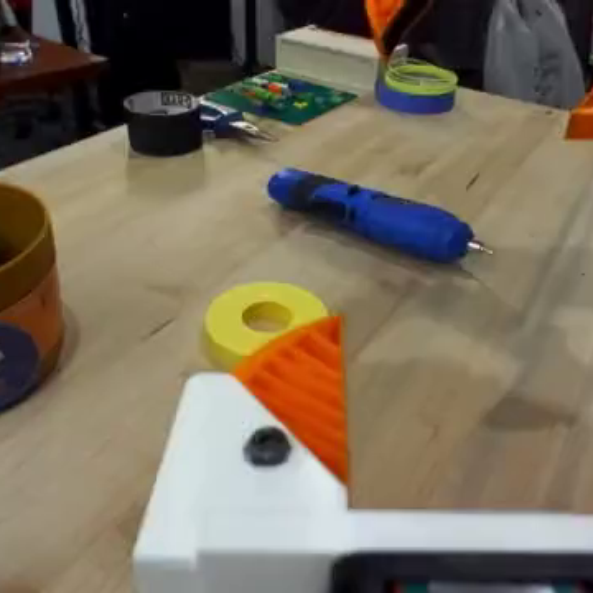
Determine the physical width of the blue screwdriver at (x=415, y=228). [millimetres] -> 43 mm
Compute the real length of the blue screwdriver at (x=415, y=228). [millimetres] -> 221 mm
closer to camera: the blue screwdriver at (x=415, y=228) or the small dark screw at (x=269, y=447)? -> the small dark screw
